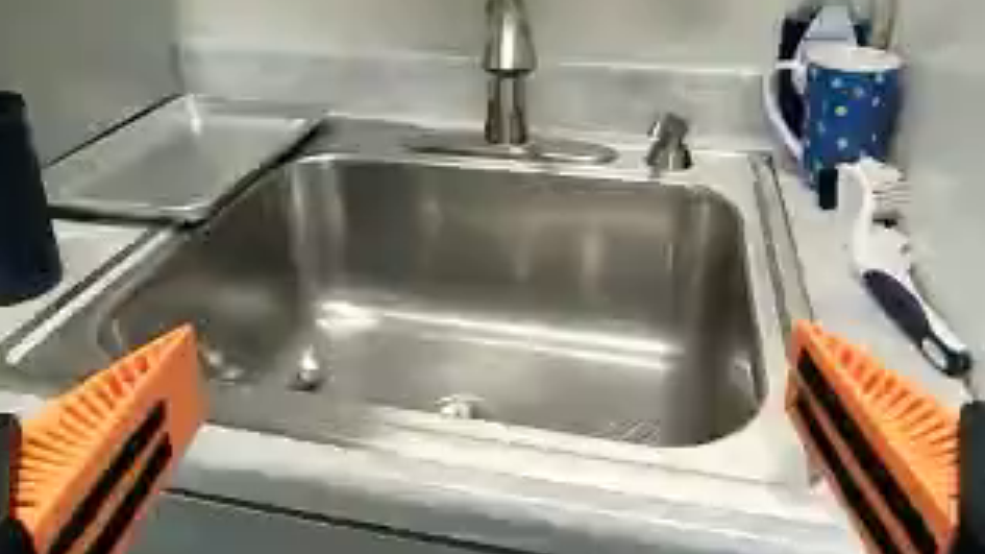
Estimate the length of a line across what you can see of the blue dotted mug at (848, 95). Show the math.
Physical size ≈ 12.1 cm
Edge pixels: (848, 45), (848, 161)
Apparent size = 161 - 45 = 116 px
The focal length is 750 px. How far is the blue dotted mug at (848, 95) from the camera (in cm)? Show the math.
Depth = focal length · physical size / apparent size = 750 · 12.1 / 116 = 78.2 cm
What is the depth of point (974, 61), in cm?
60.0
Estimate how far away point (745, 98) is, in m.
0.926
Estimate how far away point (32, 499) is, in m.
0.122
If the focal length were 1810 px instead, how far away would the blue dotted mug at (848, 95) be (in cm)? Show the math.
Depth = focal length · physical size / apparent size = 1810 · 12.1 / 116 = 188.8 cm
